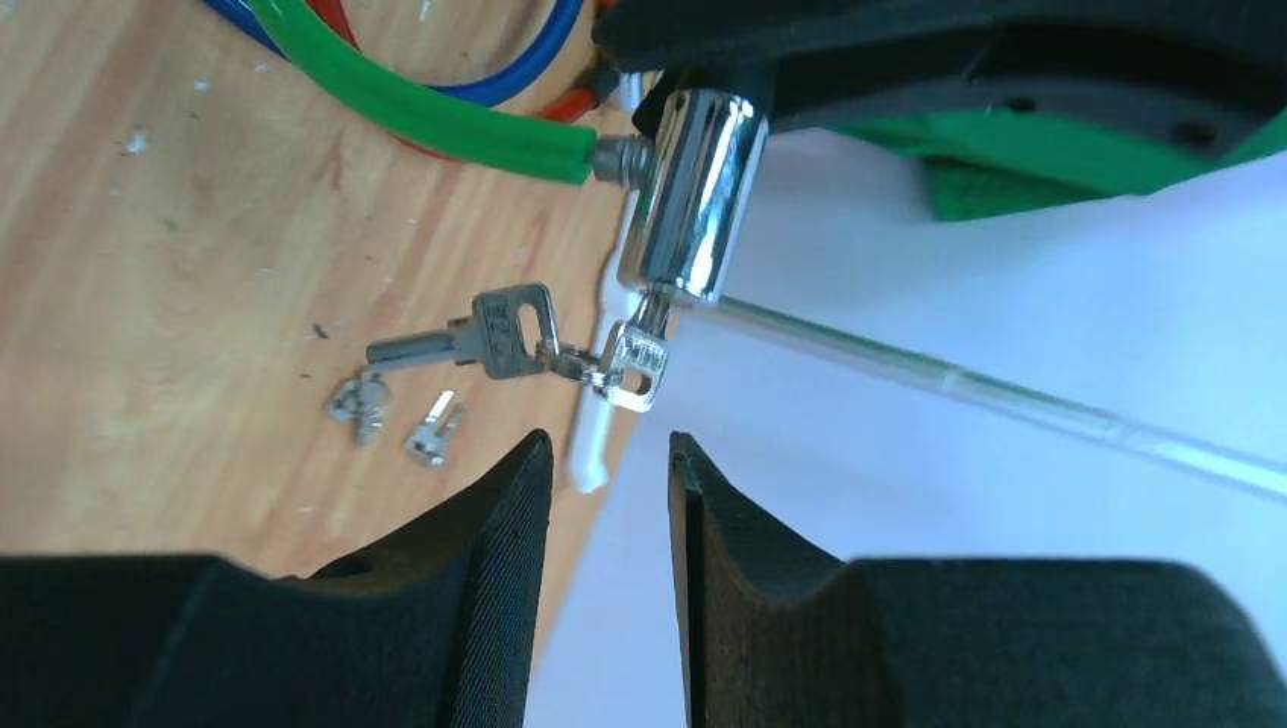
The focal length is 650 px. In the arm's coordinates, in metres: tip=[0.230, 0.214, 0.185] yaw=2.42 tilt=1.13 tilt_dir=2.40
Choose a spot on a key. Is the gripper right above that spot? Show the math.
Key: at (480, 340)
Going straight down, the gripper lands at: (122, 242)
Offset right in the picture ≈ -0.006 m (as if seen from straight overhead; perspective puts the point's pixel right of the landing spot)
Offset up in the picture ≈ 0.029 m (as if seen from straight overhead; perspective puts the point's pixel below the landing spot)
Picture right, in the arm's axes = (cos(yaw), sin(yaw)) = (cos(2.42), sin(2.42)) = (-0.751, 0.661)
Picture up, in the arm's axes = (-sin(yaw), cos(yaw)) = (-0.661, -0.751)
Move = offset right × picture right + offset up × picture up = -0.006 × (-0.751, 0.661) + 0.029 × (-0.661, -0.751) = (-0.015, -0.026) m
New position = tip + move = (0.230, 0.214) + (-0.015, -0.026) = (0.215, 0.188) m
Distance to move = √((-0.015)² + (-0.026)²) = 0.030 m
Lined up (within 0.02 m)? 0.030 ≥ 0.02, so no
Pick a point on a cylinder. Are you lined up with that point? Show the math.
Cylinder: at (712, 132)
Going straight down, the gripper lands at: (122, 242)
Offset right in the picture ≈ 0.039 m
Offset up in the picture ≈ 0.058 m
Picture right, in the arm's axes = (cos(yaw), sin(yaw)) = (cos(2.42), sin(2.42)) = (-0.751, 0.661)
Picture up, in the arm's axes = (-sin(yaw), cos(yaw)) = (-0.661, -0.751)
Move = offset right × picture right + offset up × picture up = 0.039 × (-0.751, 0.661) + 0.058 × (-0.661, -0.751) = (-0.068, -0.018) m
New position = tip + move = (0.230, 0.214) + (-0.068, -0.018) = (0.162, 0.196) m
Distance to move = √((-0.068)² + (-0.018)²) = 0.070 m
Lined up (within 0.02 m)? 0.070 ≥ 0.02, so no
